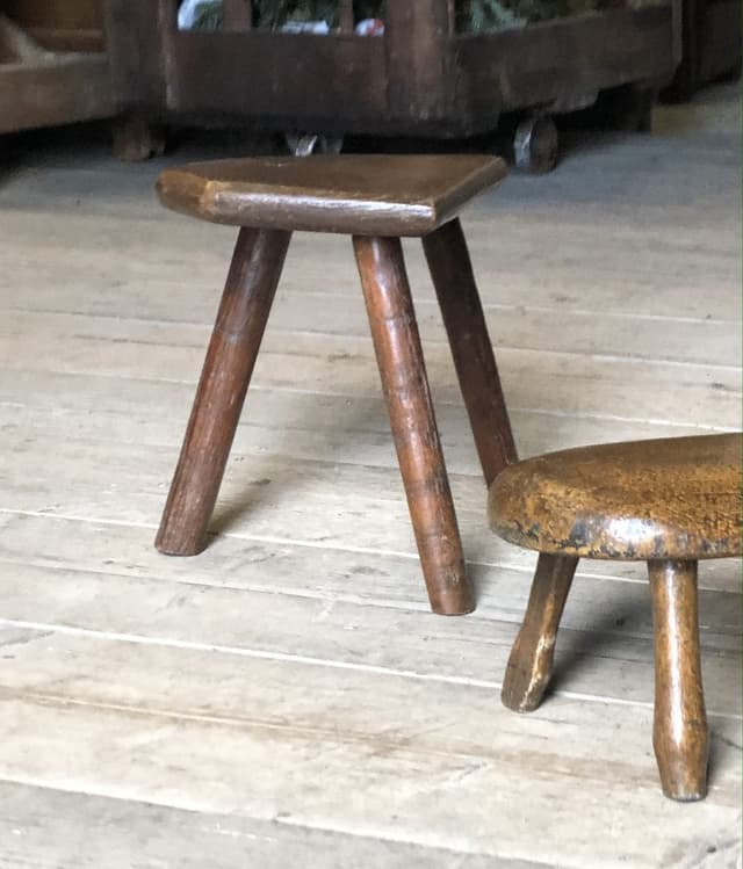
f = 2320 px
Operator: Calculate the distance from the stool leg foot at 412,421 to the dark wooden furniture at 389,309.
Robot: ~0.3 ft
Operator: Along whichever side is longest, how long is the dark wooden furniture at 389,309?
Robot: ~1.2 ft
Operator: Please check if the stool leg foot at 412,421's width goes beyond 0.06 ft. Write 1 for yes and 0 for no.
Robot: 1
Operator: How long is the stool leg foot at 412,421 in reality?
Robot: ~1.0 ft
